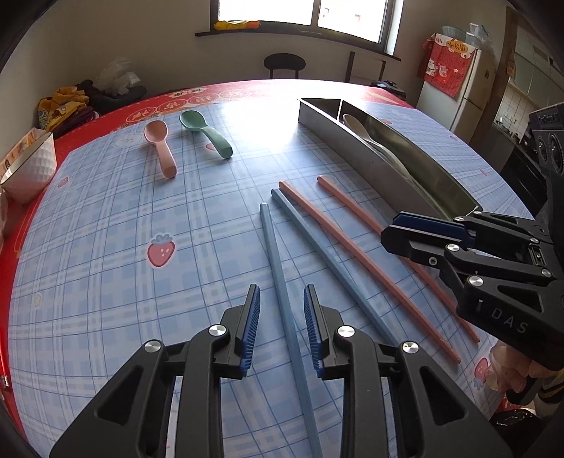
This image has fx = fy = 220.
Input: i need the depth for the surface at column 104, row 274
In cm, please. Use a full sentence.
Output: Looking through the camera, the surface at column 104, row 274 is about 13.1 cm away.
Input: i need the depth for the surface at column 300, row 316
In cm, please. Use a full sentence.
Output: Looking through the camera, the surface at column 300, row 316 is about 13.0 cm away.
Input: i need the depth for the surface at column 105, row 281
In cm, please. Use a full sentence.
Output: Looking through the camera, the surface at column 105, row 281 is about 12.8 cm away.
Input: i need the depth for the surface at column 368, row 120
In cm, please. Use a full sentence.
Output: Looking through the camera, the surface at column 368, row 120 is about 27.7 cm away.
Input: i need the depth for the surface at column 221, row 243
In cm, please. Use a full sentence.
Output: Looking through the camera, the surface at column 221, row 243 is about 16.1 cm away.
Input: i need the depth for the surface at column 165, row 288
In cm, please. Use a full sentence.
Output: Looking through the camera, the surface at column 165, row 288 is about 13.4 cm away.
